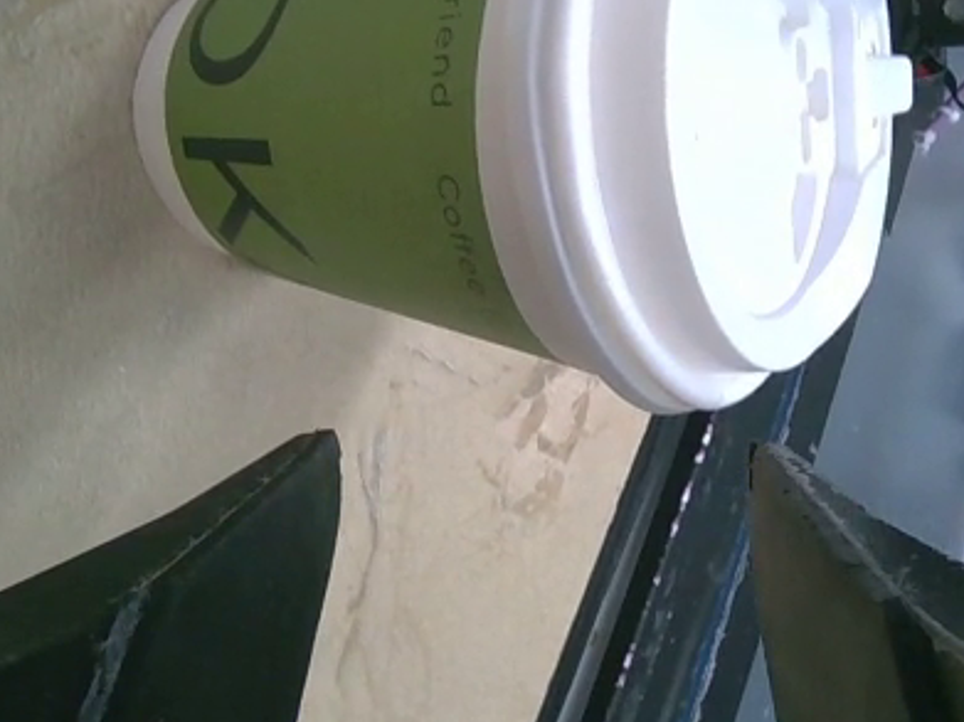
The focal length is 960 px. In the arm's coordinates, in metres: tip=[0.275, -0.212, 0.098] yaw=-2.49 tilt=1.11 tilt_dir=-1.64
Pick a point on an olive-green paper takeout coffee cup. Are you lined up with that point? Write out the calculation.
Olive-green paper takeout coffee cup: pixel (558, 109)
Where the gripper would land if it went straight down: (201, 390)
Gap right in the picture ≈ -0.023 m (as if seen from straight overhead; perspective puts the point's pixel right of the landing spot)
Gap up in the picture ≈ 0.050 m
Picture right, in the arm's axes = (cos(yaw), sin(yaw)) = (cos(-2.49), sin(-2.49)) = (-0.795, -0.606)
Picture up, in the arm's axes = (-sin(yaw), cos(yaw)) = (0.606, -0.795)
Move = gap right × picture right + gap up × picture up = -0.023 × (-0.795, -0.606) + 0.050 × (0.606, -0.795) = (0.049, -0.026) m
Goal = tip + move = (0.275, -0.212) + (0.049, -0.026) = (0.324, -0.238) m
Distance to move = √(0.049² + (-0.026)²) = 0.055 m
Lined up (within 0.02 m)? 0.055 ≥ 0.02, so no
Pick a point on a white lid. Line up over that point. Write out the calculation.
White lid: pixel (689, 171)
Where the gripper would land if it went straight down: (201, 390)
Gap right in the picture ≈ -0.010 m (as if seen from straight overhead; perspective puts the point's pixel right of the landing spot)
Gap up in the picture ≈ 0.044 m
Picture right, in the arm's axes = (cos(yaw), sin(yaw)) = (cos(-2.49), sin(-2.49)) = (-0.795, -0.606)
Picture up, in the arm's axes = (-sin(yaw), cos(yaw)) = (0.606, -0.795)
Move = gap right × picture right + gap up × picture up = -0.010 × (-0.795, -0.606) + 0.044 × (0.606, -0.795) = (0.035, -0.029) m
Goal = tip + move = (0.275, -0.212) + (0.035, -0.029) = (0.310, -0.241) m
Distance to move = √(0.035² + (-0.029)²) = 0.045 m
Lined up before moving (within 0.02 m)? 0.045 ≥ 0.02, so no
